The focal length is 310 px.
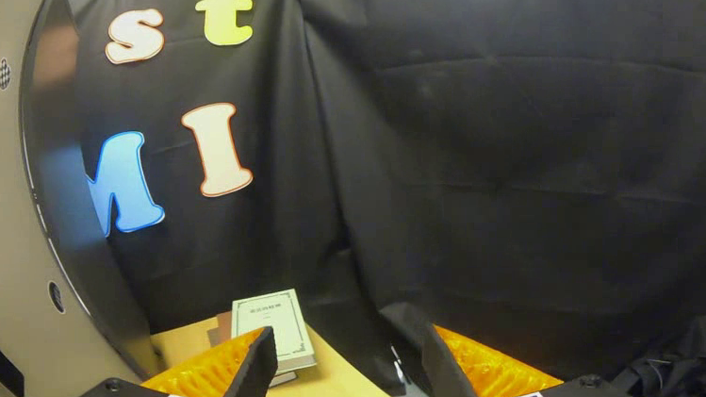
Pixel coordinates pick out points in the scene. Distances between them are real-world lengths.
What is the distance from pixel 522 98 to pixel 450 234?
17.92 inches

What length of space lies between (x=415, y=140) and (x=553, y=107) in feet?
1.28

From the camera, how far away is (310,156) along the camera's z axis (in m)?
0.95

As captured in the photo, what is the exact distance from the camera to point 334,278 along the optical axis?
1042 millimetres

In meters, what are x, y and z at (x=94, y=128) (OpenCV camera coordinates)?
(-0.707, -0.226, 0.580)

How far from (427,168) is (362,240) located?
13.17 inches

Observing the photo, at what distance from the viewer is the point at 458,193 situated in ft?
2.51

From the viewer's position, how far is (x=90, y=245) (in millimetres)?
391

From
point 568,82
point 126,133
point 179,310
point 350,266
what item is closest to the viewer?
point 568,82

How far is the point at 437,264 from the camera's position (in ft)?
2.79

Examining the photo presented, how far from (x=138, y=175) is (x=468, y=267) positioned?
977 millimetres

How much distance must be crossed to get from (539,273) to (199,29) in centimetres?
130.2

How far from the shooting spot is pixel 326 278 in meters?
1.04

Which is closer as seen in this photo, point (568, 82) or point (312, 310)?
point (568, 82)

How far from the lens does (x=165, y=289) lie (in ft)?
2.47

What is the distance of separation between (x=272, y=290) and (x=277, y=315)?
369mm

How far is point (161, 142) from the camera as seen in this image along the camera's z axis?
0.73m

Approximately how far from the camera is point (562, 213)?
590 mm

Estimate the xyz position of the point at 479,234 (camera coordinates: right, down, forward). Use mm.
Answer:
(338, 107, 751)

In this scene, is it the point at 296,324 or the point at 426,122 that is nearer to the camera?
the point at 296,324

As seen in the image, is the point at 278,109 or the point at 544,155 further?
the point at 278,109

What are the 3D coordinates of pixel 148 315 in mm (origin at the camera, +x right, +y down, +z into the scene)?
(-638, 409, 715)

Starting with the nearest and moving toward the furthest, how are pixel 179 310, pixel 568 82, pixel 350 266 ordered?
pixel 568 82
pixel 179 310
pixel 350 266
